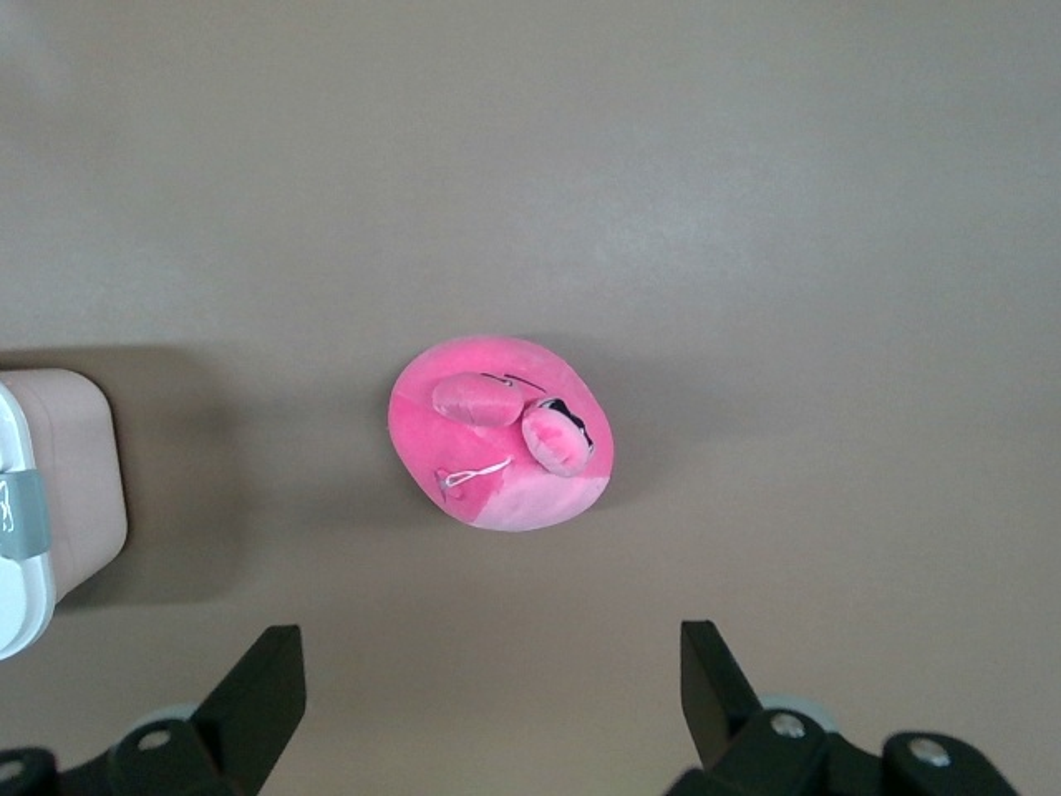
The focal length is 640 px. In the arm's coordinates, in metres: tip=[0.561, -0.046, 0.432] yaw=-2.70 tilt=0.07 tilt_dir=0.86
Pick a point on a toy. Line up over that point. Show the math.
Toy: pixel (499, 430)
Going straight down, the gripper lands at: (537, 437)
Offset right in the picture ~ -0.027 m
Offset up in the picture ~ 0.001 m
Picture right, in the arm's axes = (cos(yaw), sin(yaw)) = (cos(-2.70), sin(-2.70)) = (-0.904, -0.427)
Picture up, in the arm's axes = (-sin(yaw), cos(yaw)) = (0.427, -0.904)
Move = offset right * picture right + offset up * picture up = -0.027 * (-0.904, -0.427) + 0.001 * (0.427, -0.904) = (0.025, 0.011) m
Goal = tip + move = (0.561, -0.046) + (0.025, 0.011) = (0.586, -0.035) m
Length of the move = sqrt(0.025**2 + 0.011**2) = 0.027 m
Lined up before moving (within 0.02 m)? 0.027 >= 0.02, so no
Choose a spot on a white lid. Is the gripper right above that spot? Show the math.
White lid: pixel (27, 581)
Going straight down, the gripper lands at: (537, 437)
Offset right in the picture ~ -0.345 m
Offset up in the picture ~ -0.094 m
Picture right, in the arm's axes = (cos(yaw), sin(yaw)) = (cos(-2.70), sin(-2.70)) = (-0.904, -0.427)
Picture up, in the arm's axes = (-sin(yaw), cos(yaw)) = (0.427, -0.904)
Move = offset right * picture right + offset up * picture up = -0.345 * (-0.904, -0.427) + (-0.094) * (0.427, -0.904) = (0.272, 0.232) m
Goal = tip + move = (0.561, -0.046) + (0.272, 0.232) = (0.833, 0.186) m
Length of the move = sqrt(0.272**2 + 0.232**2) = 0.358 m
Lined up (within 0.02 m)? 0.358 >= 0.02, so no
